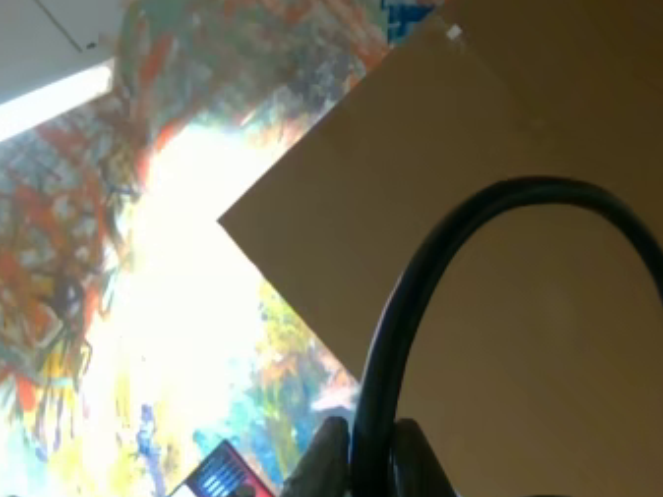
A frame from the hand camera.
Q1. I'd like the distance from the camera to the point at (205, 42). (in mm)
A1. Approximately 2315 mm.

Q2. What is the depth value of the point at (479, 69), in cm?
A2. That's 78.9 cm.

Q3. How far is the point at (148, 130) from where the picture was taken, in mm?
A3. It's 2399 mm away.

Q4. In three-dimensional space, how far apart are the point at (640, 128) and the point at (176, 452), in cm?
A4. My estimate is 223.1 cm.

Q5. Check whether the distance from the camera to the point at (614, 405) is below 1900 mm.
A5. Yep

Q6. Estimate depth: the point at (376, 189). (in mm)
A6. It's 839 mm away.

